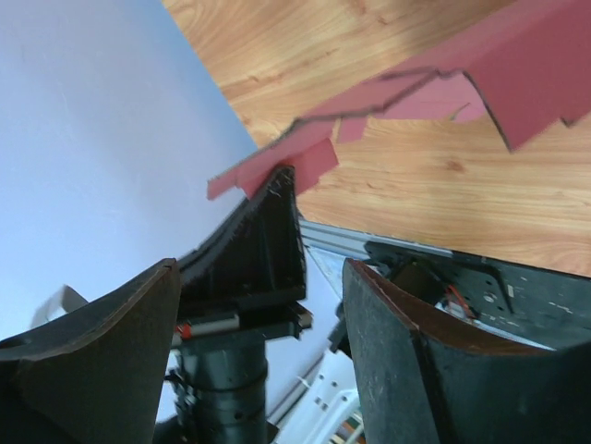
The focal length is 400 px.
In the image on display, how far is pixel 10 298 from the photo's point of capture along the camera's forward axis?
20.79 inches

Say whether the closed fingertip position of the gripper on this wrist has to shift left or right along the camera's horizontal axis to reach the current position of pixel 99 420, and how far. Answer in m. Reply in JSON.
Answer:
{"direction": "left", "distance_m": 0.020}

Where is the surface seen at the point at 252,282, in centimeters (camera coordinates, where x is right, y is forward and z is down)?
(-2.8, 25.0, 3.8)

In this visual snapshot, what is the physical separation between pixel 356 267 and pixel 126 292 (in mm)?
70

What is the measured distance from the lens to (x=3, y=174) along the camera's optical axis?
50.5cm

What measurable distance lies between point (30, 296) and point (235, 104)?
41.3 centimetres

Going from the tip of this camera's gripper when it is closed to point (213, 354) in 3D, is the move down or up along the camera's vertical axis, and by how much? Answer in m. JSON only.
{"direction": "down", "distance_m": 0.062}

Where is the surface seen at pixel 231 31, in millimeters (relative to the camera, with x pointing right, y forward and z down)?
(-77, 467, -228)

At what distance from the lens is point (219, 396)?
241mm

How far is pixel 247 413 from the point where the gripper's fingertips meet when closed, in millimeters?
145

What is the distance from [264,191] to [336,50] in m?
0.19

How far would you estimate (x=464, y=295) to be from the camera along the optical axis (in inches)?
19.12

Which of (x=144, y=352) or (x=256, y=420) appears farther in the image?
(x=256, y=420)

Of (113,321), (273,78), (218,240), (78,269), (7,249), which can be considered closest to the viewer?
(113,321)

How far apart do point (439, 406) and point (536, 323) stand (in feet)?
1.41

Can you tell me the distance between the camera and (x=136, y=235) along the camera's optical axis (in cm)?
61.0

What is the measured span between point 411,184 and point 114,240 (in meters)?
0.44

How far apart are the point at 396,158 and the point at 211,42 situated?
0.29 meters

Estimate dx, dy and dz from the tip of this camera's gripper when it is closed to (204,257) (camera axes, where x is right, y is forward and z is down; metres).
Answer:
(-0.037, 0.093, 0.005)

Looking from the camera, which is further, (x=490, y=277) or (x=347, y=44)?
(x=490, y=277)

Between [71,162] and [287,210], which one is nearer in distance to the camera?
[287,210]

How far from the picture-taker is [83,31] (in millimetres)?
533

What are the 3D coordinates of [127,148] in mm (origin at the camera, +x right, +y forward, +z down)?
(-257, 586, -113)

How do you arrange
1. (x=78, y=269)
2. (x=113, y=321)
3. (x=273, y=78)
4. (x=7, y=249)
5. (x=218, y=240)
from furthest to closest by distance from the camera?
(x=78, y=269) > (x=7, y=249) > (x=273, y=78) > (x=218, y=240) > (x=113, y=321)

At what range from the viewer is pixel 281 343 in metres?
0.78

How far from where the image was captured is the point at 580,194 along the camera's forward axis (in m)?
0.30

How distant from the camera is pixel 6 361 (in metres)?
0.05
